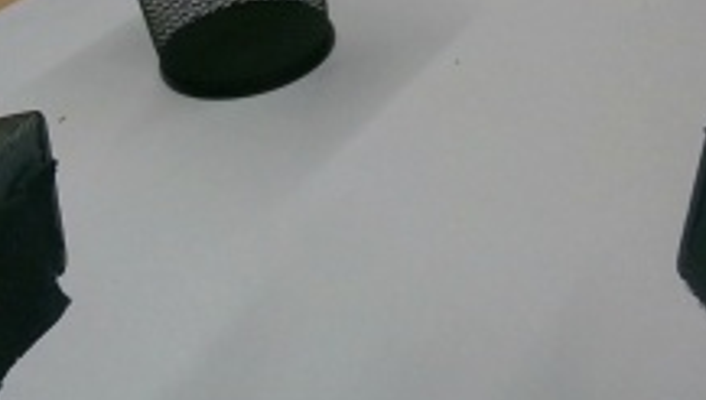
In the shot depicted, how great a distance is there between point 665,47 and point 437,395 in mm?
188

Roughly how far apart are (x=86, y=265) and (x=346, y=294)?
0.091m

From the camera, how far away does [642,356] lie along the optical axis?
180mm

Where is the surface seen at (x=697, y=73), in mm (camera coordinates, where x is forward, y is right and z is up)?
(271, 130, 48)

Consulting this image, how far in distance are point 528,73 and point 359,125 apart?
0.239 feet

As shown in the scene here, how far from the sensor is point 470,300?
201 millimetres

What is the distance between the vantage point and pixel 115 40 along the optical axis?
0.363 meters

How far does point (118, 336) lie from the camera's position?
0.680 ft

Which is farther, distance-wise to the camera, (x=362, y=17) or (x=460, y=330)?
(x=362, y=17)

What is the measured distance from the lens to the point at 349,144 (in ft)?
0.868

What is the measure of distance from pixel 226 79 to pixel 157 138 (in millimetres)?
39

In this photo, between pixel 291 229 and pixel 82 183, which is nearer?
pixel 291 229

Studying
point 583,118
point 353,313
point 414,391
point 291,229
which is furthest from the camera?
point 583,118

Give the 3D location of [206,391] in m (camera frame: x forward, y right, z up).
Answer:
(0.188, -0.039, -0.051)

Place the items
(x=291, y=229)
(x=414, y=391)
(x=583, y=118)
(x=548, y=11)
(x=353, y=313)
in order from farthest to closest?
(x=548, y=11) > (x=583, y=118) > (x=291, y=229) > (x=353, y=313) > (x=414, y=391)

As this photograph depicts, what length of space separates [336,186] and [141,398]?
9.6 cm

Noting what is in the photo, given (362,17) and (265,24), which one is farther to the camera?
(362,17)

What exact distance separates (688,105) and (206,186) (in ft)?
0.577

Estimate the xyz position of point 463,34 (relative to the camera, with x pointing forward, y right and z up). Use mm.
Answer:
(318, 49, 75)

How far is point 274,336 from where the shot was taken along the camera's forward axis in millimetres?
200

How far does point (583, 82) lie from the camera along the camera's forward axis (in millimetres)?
276

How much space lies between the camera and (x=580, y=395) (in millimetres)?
175

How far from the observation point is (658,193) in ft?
0.735
